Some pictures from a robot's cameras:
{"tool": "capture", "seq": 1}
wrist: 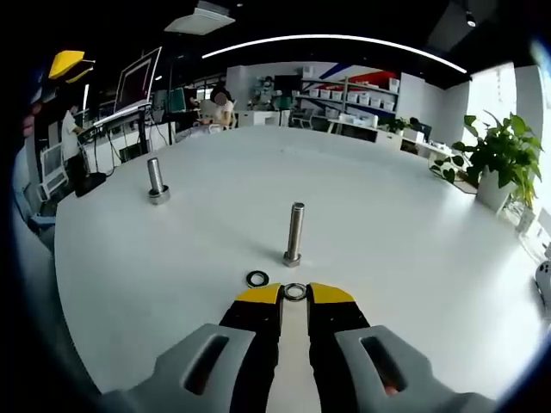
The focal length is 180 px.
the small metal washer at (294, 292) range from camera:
11.3 cm
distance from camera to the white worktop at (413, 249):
18.2 cm
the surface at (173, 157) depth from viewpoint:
43.2 cm
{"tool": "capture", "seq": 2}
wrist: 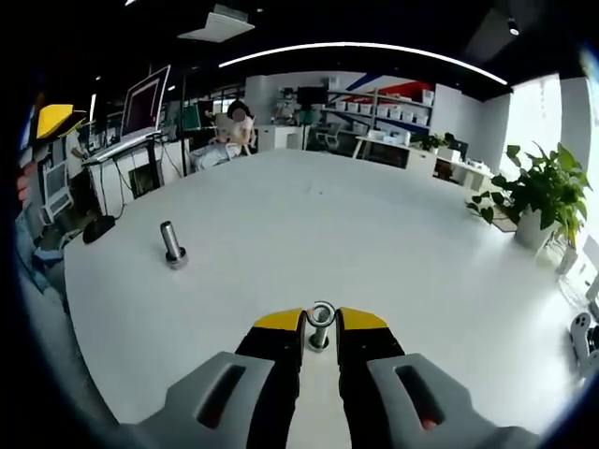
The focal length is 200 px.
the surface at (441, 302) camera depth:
21.3 cm
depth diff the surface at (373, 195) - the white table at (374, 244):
20.3 cm
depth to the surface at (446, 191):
69.1 cm
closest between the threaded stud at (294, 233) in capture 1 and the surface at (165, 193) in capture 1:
the threaded stud at (294, 233) in capture 1
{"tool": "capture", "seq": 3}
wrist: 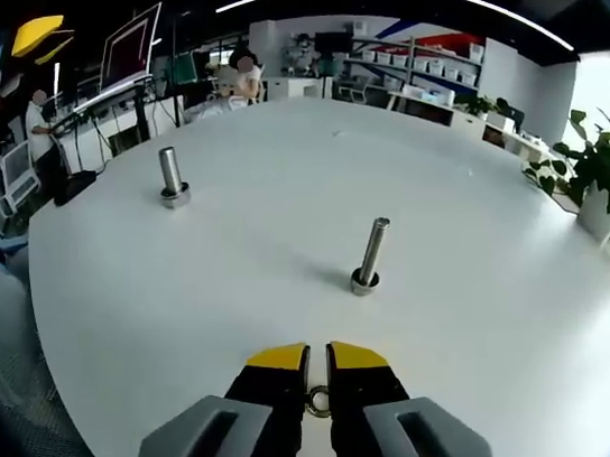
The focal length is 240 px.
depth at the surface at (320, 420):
9.3 cm
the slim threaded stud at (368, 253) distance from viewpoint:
14.4 cm
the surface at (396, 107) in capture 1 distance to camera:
307.0 cm
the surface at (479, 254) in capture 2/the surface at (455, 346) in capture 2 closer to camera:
the surface at (455, 346) in capture 2
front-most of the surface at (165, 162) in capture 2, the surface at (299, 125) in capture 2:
the surface at (165, 162) in capture 2
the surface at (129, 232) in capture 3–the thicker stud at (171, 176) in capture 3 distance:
7.7 cm
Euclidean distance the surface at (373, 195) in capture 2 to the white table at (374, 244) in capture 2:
24.1 cm
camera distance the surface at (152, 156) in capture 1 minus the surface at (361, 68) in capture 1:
-257.4 cm
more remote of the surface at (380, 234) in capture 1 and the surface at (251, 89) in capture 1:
the surface at (251, 89) in capture 1
